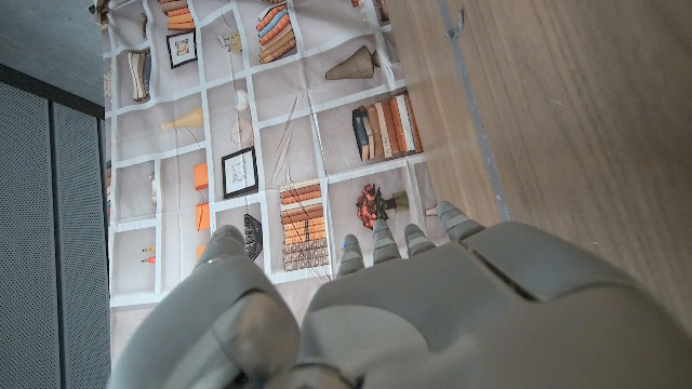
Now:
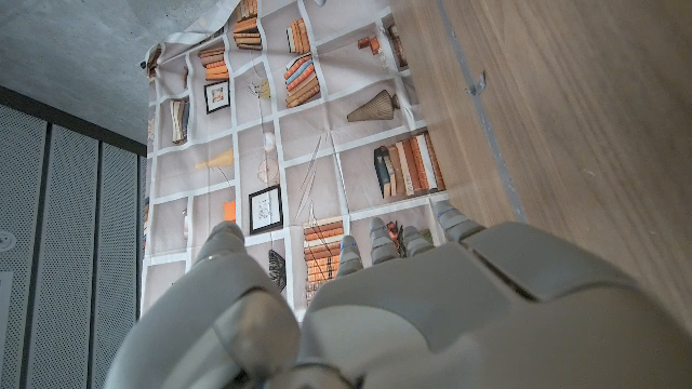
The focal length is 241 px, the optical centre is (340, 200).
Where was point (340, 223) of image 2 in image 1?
[317, 186]
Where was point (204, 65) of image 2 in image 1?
[166, 12]
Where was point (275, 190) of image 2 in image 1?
[249, 153]
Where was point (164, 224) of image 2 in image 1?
[130, 189]
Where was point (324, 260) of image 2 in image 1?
[302, 224]
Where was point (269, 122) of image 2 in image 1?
[241, 79]
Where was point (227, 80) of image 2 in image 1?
[193, 30]
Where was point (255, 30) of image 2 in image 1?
out of view
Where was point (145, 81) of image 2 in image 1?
[97, 30]
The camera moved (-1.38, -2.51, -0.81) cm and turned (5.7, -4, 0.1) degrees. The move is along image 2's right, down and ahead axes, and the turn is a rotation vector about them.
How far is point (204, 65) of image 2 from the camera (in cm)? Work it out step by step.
Match in image 1: (166, 12)
Lens distortion: small, but non-square pixels can throw off triangulation
Depth ≈ 85.1 cm
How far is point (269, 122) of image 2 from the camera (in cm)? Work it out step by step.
Match in image 1: (241, 79)
Lens distortion: small, but non-square pixels can throw off triangulation
Depth ≈ 71.2 cm
